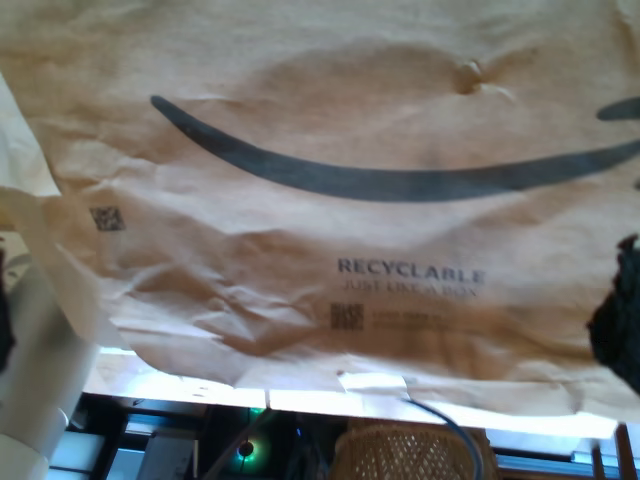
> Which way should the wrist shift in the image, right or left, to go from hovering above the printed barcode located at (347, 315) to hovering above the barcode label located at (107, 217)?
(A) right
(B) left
B
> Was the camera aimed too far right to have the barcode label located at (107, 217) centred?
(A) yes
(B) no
A
